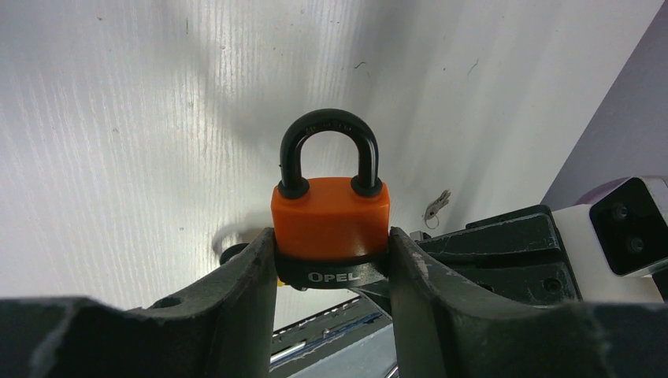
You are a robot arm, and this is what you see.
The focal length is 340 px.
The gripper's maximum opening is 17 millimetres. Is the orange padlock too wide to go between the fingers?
yes
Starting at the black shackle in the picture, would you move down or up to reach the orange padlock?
down
